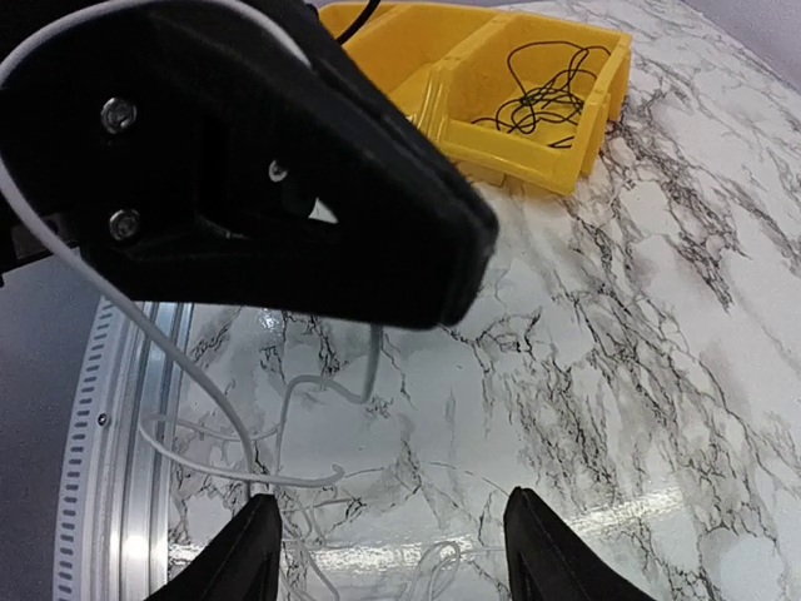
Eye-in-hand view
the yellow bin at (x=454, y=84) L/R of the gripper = right
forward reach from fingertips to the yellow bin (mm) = 282
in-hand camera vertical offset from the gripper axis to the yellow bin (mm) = up: 102
